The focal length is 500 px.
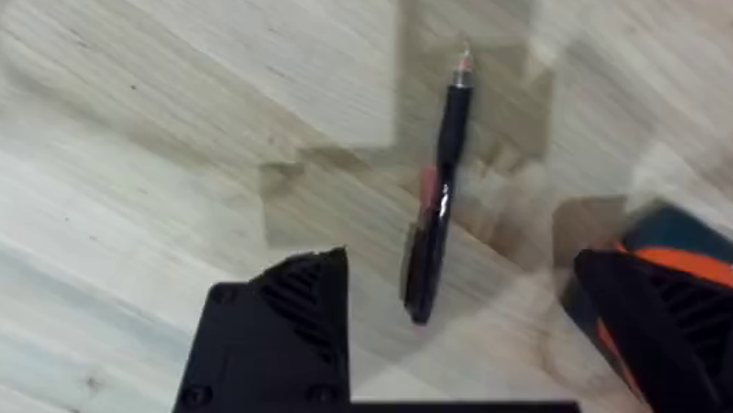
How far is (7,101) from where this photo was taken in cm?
22.0

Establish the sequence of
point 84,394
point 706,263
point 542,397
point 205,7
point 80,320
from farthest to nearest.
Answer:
point 542,397 > point 84,394 > point 80,320 > point 706,263 > point 205,7

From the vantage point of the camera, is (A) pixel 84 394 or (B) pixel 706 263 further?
(A) pixel 84 394

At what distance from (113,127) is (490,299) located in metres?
0.211

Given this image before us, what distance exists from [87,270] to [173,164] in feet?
0.255

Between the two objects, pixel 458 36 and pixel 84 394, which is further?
pixel 84 394

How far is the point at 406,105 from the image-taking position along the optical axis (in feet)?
0.769

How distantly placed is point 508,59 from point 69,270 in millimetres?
240

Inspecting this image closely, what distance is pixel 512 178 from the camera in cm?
25.2

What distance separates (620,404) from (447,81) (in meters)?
0.235

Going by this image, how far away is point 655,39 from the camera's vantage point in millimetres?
232

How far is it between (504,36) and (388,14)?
0.052 meters

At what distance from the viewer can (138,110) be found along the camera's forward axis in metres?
0.226

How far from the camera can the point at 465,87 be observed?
0.737 ft

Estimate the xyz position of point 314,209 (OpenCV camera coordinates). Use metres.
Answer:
(-0.026, 0.002, 0.251)

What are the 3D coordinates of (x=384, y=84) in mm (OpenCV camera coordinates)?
(8, -55, 230)

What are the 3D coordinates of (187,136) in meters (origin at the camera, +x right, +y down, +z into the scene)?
(-0.083, -0.032, 0.232)

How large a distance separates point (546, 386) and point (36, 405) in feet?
1.011

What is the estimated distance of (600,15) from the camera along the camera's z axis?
0.226 metres

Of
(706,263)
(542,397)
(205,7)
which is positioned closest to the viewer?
(205,7)

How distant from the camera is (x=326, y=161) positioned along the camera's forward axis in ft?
0.793

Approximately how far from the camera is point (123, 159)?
0.234m

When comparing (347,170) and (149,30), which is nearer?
(149,30)
